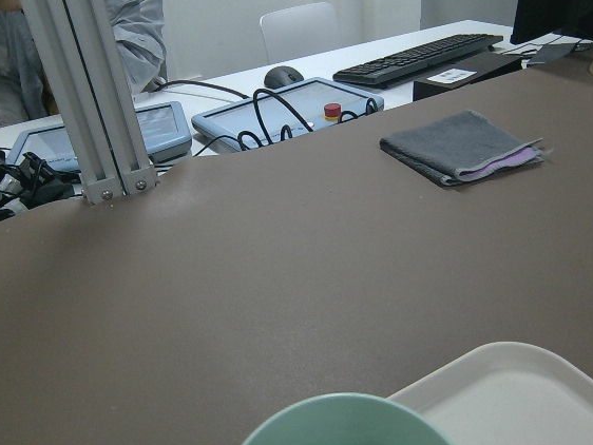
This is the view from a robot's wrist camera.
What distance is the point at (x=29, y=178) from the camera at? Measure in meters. ~0.686 meters
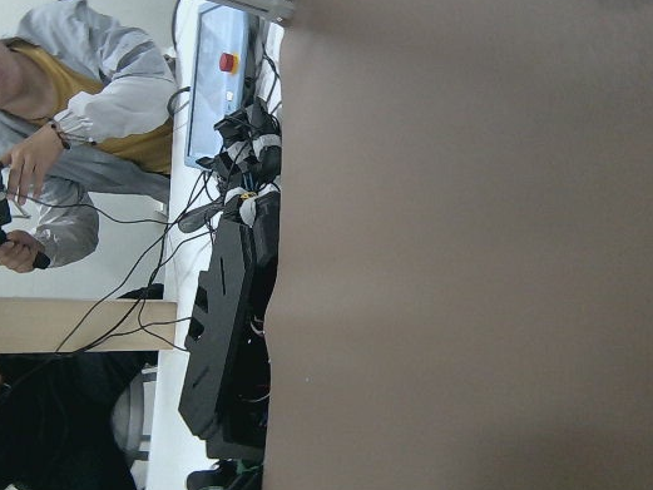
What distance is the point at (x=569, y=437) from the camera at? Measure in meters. ~0.321 meters
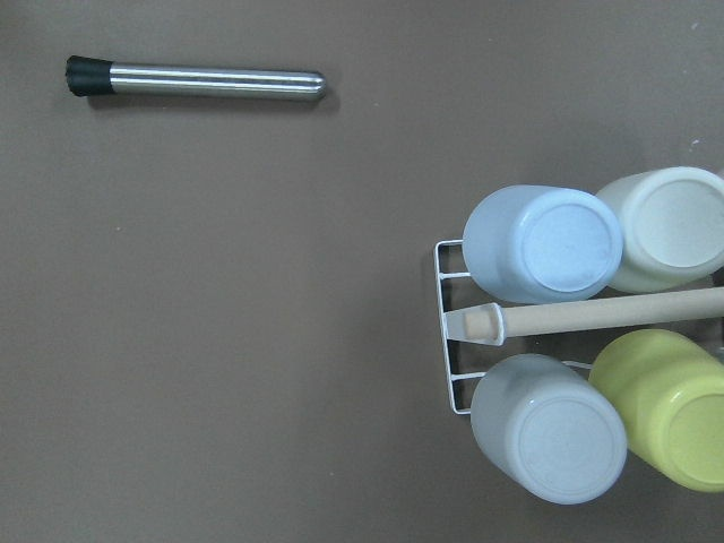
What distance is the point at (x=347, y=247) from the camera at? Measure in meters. ~0.422 meters
